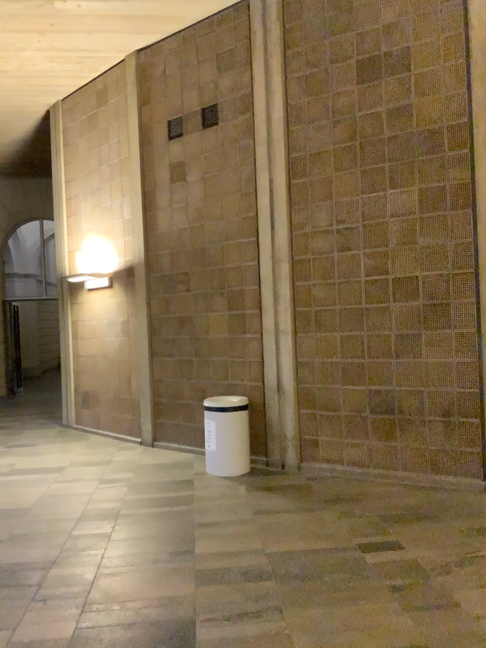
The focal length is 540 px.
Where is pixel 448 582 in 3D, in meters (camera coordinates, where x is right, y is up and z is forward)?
(1.14, -1.46, 2.98)

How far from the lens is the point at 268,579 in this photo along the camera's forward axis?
10.2 feet

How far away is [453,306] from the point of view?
4.60m

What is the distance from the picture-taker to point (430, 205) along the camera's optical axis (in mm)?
4680

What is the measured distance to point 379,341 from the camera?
4945 mm

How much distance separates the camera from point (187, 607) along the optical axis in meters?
2.84

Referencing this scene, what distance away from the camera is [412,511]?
4070mm

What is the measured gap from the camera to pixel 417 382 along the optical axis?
4.78m

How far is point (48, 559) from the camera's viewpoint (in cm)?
343

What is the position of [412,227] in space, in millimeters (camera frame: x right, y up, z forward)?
(1503, 785, 4758)

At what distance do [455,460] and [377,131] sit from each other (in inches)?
118

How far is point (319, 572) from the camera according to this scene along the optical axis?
3.16 meters

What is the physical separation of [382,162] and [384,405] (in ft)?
7.25

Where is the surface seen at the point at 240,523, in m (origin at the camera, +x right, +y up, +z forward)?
(-0.01, -1.51, 3.93)

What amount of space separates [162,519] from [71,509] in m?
0.82

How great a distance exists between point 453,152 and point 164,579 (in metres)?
3.96

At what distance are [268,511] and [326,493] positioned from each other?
0.64 m
